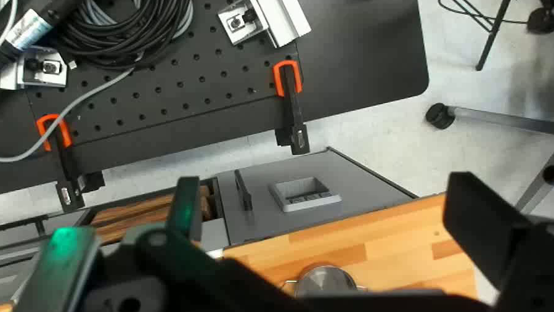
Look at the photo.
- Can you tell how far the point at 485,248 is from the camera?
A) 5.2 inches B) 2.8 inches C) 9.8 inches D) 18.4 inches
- A)
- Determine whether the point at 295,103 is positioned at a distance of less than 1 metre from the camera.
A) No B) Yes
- B)
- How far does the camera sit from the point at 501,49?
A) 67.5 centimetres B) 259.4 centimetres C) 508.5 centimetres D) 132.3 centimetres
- D)
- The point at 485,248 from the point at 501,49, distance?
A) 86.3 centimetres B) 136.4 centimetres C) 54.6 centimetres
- B)
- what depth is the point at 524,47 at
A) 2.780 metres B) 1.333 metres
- B)
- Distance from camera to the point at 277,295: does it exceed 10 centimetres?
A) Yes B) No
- B)
